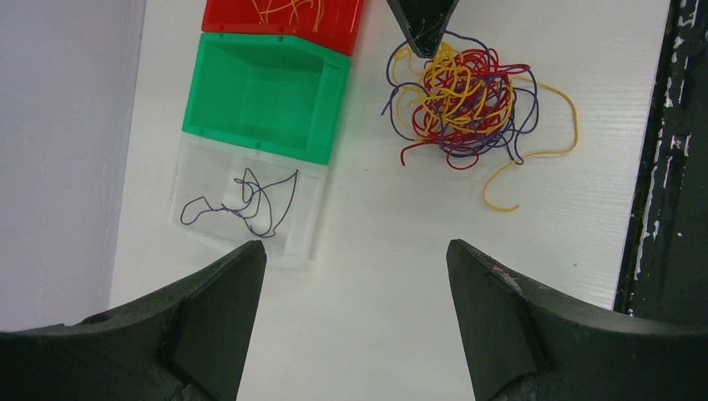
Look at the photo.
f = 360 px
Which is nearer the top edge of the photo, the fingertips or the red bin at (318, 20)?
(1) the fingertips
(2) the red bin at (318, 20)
(2) the red bin at (318, 20)
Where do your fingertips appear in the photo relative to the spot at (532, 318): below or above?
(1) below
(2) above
(2) above
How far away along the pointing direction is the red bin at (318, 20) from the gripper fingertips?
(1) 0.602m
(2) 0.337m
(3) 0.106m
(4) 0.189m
(2) 0.337m
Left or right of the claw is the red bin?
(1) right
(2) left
(2) left
